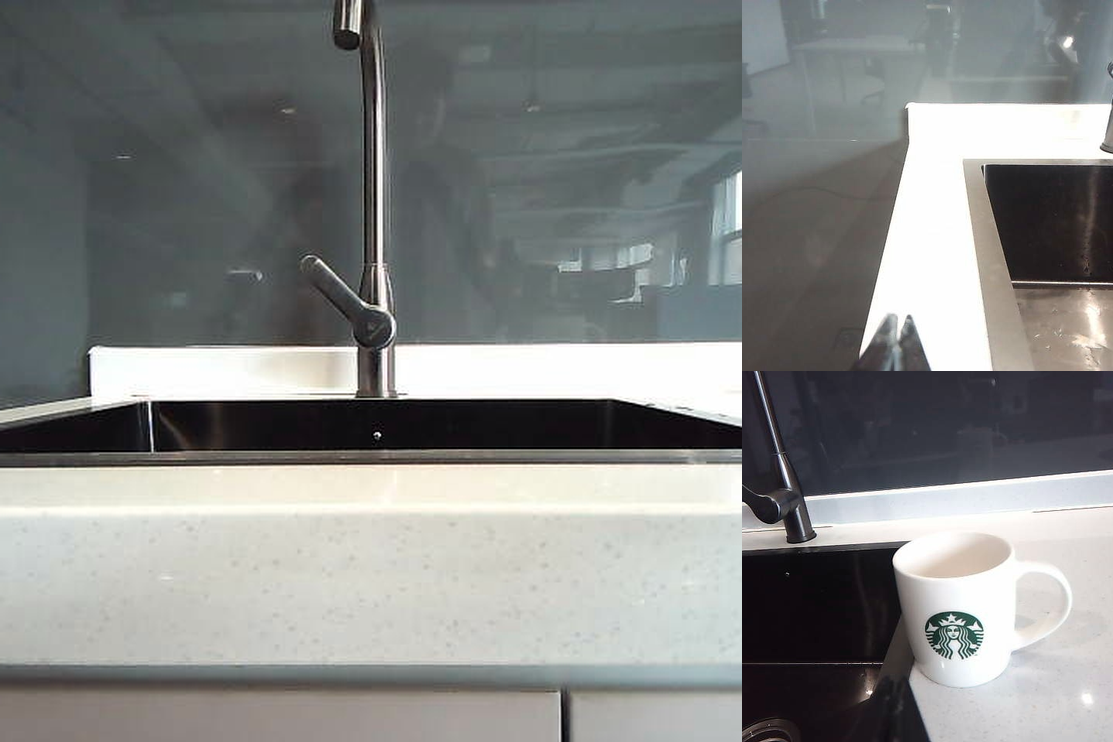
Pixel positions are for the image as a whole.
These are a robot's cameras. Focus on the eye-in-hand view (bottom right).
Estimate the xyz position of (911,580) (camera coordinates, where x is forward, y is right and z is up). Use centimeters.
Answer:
(22.9, -1.0, -1.6)

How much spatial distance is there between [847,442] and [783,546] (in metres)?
0.203

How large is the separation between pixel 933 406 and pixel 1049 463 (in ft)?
0.685

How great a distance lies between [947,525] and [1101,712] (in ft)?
1.289

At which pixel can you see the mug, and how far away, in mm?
(961, 607), 226 mm

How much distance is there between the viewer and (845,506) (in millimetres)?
631

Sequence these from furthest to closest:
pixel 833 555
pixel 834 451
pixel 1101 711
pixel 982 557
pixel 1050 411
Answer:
1. pixel 834 451
2. pixel 1050 411
3. pixel 833 555
4. pixel 982 557
5. pixel 1101 711

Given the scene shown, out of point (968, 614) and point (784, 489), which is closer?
point (968, 614)

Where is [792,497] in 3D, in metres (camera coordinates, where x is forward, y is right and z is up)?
(0.555, -0.211, 0.093)

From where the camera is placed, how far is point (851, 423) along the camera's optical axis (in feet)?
1.924

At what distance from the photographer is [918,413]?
1.865 feet

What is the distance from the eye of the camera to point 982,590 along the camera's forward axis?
22.2cm

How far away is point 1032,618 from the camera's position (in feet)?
1.049

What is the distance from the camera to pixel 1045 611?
1.073 ft

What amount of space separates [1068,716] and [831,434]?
1.794 ft

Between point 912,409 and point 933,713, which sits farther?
point 912,409

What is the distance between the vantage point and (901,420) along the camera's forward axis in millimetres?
576

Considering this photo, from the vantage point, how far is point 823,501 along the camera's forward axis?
634mm
